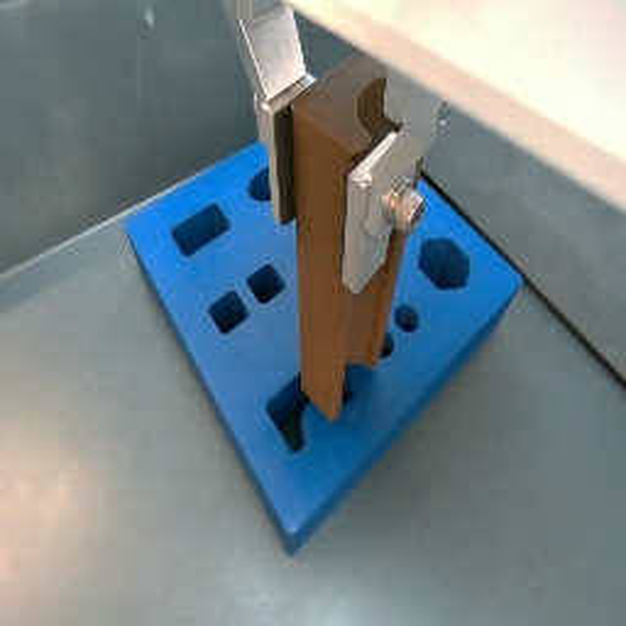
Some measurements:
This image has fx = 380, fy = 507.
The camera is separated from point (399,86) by 10 centimeters.
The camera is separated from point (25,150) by 31 centimeters.
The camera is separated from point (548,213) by 34 centimeters.
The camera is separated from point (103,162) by 35 centimeters.
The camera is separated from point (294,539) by 22 centimeters.
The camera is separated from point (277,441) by 23 centimeters.
